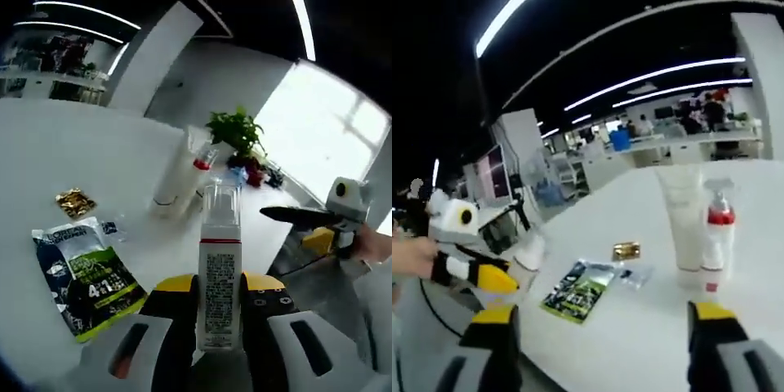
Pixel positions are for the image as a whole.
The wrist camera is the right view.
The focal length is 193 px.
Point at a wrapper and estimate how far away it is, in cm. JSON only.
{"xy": [626, 249], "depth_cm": 44.5}
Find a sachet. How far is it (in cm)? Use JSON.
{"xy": [580, 290], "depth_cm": 35.4}
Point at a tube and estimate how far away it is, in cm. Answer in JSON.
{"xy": [684, 221], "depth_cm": 24.7}
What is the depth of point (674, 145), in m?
2.212
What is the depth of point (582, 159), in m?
3.276
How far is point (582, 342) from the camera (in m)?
0.246
